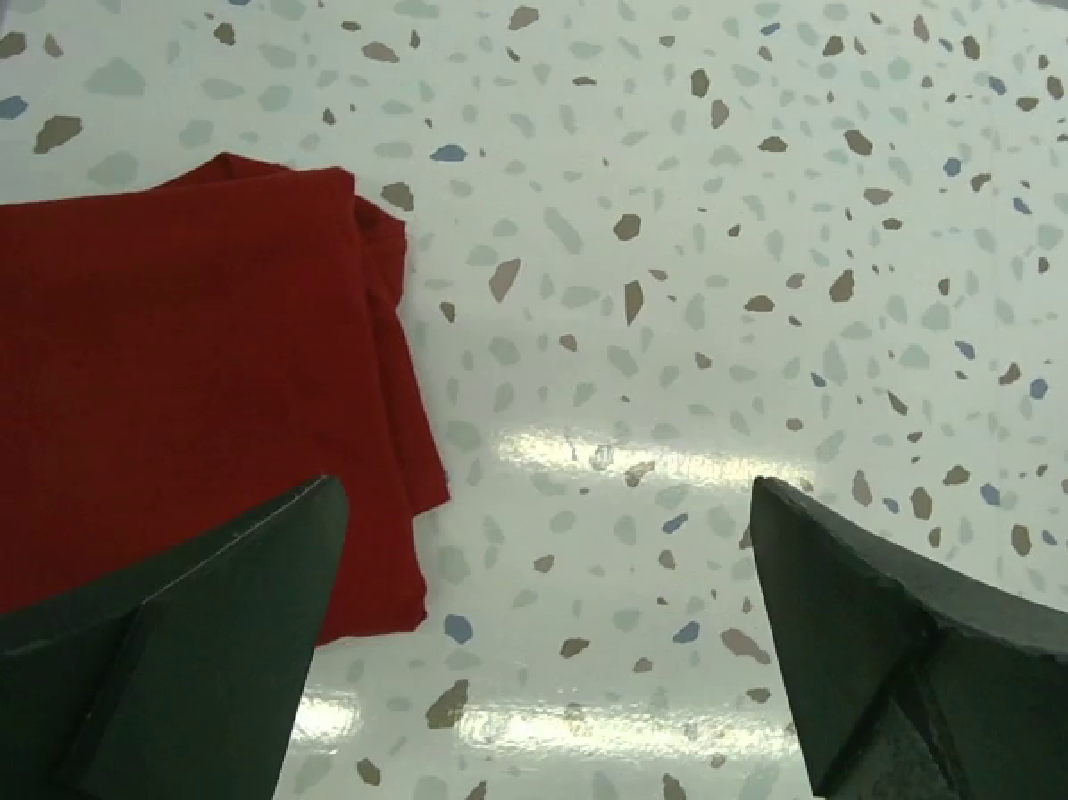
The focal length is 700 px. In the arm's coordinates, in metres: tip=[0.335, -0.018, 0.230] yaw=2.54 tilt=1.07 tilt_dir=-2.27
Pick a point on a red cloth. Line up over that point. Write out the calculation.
Red cloth: pixel (204, 352)
Going straight down, the gripper lands at: (482, 515)
Offset right in the image ≈ -0.130 m
Offset up in the image ≈ 0.071 m
Image right, in the arm's axes = (cos(yaw), sin(yaw)) = (cos(2.54), sin(2.54)) = (-0.824, 0.566)
Image up, in the arm's axes = (-sin(yaw), cos(yaw)) = (-0.566, -0.824)
Move = offset right × image right + offset up × image up = -0.130 × (-0.824, 0.566) + 0.071 × (-0.566, -0.824) = (0.067, -0.132) m
Target = tip + move = (0.335, -0.018) + (0.067, -0.132) = (0.402, -0.150) m
Length of the move = √(0.067² + (-0.132)²) = 0.148 m
Lined up before moving (within 0.02 m)? 0.148 ≥ 0.02, so no
